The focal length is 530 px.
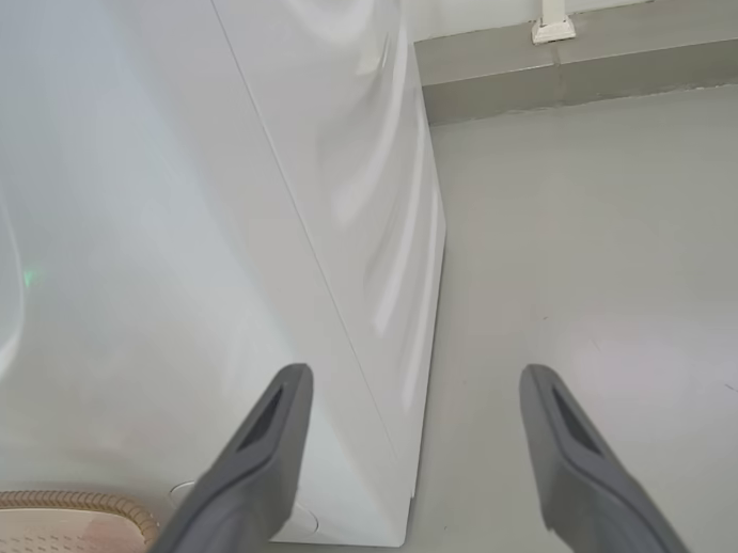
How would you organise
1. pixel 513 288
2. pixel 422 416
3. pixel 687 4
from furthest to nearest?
pixel 687 4
pixel 513 288
pixel 422 416

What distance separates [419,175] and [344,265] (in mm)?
282

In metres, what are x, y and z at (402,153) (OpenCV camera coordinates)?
(0.030, -0.110, 0.487)

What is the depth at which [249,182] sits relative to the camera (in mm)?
216

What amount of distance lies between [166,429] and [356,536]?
168 millimetres

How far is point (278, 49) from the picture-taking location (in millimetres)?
252

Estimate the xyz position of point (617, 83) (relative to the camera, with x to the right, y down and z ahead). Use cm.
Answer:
(41.6, -32.2, 89.0)

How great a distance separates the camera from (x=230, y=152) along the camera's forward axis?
20.4cm

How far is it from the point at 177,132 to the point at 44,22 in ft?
0.147

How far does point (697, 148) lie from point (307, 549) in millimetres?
742

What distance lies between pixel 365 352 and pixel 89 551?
10.21 inches

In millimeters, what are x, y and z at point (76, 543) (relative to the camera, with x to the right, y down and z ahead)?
(-216, 197, 374)

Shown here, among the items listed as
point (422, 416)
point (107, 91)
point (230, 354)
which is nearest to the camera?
point (107, 91)

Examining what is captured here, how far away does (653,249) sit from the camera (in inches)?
24.12

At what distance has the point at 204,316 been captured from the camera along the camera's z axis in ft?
0.768

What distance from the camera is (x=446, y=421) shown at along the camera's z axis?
49.6cm

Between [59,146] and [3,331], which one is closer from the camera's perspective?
[59,146]

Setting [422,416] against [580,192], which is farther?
[580,192]

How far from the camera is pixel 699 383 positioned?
457 mm

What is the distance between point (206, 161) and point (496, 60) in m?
0.893

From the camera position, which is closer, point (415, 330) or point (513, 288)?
point (415, 330)

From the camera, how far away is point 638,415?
0.449m

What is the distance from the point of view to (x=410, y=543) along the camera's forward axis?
16.11 inches
